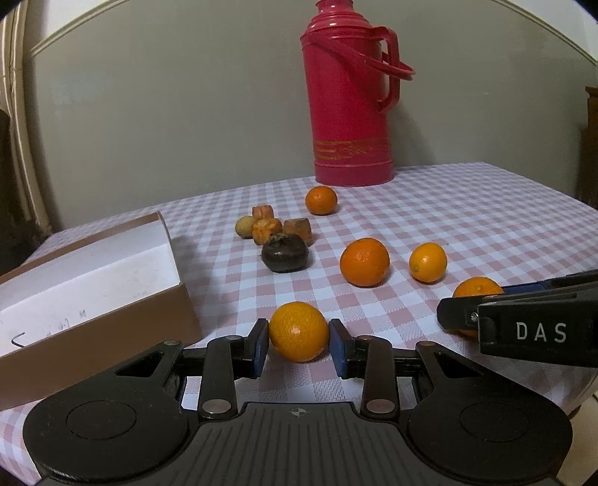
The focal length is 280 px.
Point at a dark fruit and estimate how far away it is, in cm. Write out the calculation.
Location: (283, 252)
Edges: (261, 253), (308, 253)
Size in the image = 308 - 261 = 47 px
Actual size ~ 4.1 cm
Distance from the camera = focal length * actual size / size in the image = 280 * 4.1 / 47 = 24.4 cm
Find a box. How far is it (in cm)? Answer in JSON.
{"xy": [108, 296], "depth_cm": 23.9}
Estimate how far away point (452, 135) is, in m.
0.58
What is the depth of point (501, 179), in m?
0.46
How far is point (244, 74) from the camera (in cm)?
48.1
